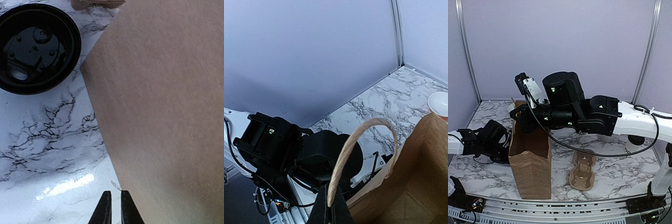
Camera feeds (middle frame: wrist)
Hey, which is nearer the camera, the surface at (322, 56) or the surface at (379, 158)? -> surface at (379, 158)
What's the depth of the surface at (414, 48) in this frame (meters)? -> 0.669
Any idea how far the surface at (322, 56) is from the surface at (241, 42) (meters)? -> 0.285
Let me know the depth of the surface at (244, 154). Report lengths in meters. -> 0.200
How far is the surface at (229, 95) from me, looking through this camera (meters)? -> 0.449
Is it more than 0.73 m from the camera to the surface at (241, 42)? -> Nope.
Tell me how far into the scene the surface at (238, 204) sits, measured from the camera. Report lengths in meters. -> 0.452
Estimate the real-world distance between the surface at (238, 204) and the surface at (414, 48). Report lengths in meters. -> 1.001
